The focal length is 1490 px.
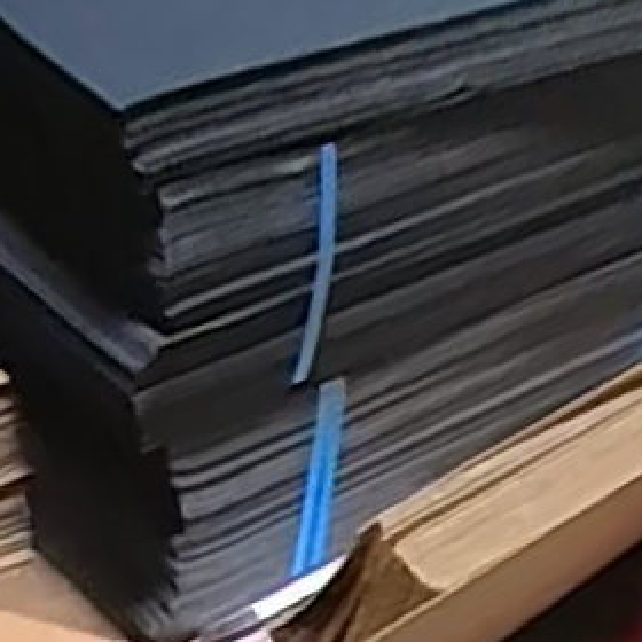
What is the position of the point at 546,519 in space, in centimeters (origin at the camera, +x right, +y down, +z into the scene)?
(8.9, 7.8, 58.3)

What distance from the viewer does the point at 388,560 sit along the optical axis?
575 mm

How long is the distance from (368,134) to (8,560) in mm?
317

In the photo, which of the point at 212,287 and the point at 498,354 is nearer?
the point at 212,287

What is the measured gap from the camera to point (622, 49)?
2.411 ft

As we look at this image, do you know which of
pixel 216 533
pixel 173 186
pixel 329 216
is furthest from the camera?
pixel 216 533

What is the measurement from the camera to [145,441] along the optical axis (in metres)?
0.696

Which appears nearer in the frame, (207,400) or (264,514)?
(207,400)

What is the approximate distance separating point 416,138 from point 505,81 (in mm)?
50

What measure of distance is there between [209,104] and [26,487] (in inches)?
11.06

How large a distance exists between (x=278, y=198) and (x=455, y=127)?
0.101 m

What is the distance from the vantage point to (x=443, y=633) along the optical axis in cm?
58.9

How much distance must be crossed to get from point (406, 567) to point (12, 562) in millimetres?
317

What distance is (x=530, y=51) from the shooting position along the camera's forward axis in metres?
0.697

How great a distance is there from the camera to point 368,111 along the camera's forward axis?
26.07 inches

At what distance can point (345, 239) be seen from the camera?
0.698 meters

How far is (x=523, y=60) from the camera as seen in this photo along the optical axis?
2.291 feet

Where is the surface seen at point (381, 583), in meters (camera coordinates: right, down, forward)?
(0.024, 0.103, 0.580)

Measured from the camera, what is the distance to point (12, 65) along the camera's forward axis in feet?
2.371

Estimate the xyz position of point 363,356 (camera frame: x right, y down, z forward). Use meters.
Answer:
(0.021, 0.018, 0.748)

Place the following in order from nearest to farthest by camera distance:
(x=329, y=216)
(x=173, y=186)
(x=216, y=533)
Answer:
(x=173, y=186)
(x=329, y=216)
(x=216, y=533)

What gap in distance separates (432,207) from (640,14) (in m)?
0.134

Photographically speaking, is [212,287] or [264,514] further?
[264,514]
